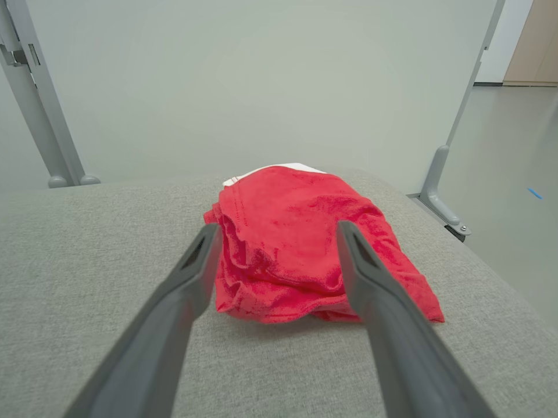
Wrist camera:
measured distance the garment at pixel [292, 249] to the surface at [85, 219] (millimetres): 221
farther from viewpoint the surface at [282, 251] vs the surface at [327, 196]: surface at [327, 196]
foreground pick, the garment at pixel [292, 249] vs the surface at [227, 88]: garment at pixel [292, 249]
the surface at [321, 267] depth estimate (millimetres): 194
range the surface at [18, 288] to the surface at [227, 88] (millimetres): 499
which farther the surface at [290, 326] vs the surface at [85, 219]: surface at [85, 219]
